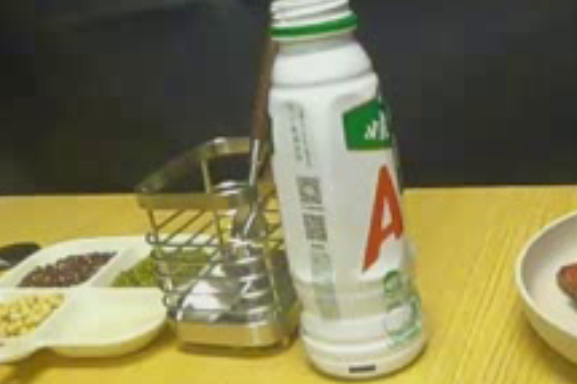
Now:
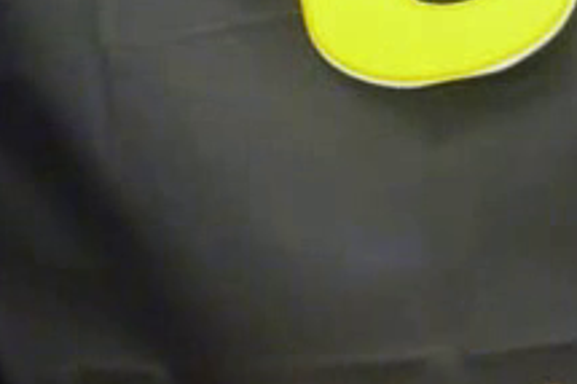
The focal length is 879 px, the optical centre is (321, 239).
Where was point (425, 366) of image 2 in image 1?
[200, 11]
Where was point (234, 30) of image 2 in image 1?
out of view
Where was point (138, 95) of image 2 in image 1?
out of view
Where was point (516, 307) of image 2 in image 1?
out of view
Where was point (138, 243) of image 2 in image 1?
out of view
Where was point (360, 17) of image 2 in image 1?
out of view
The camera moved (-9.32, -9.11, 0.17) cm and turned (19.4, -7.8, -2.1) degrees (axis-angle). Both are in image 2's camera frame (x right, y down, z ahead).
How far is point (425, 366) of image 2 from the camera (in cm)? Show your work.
In image 1: (200, 11)
Lens distortion: too large to triangulate
Depth ≈ 81.6 cm
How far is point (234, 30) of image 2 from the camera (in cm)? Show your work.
In image 1: out of view, so can't triangulate
Depth ≈ 91.1 cm
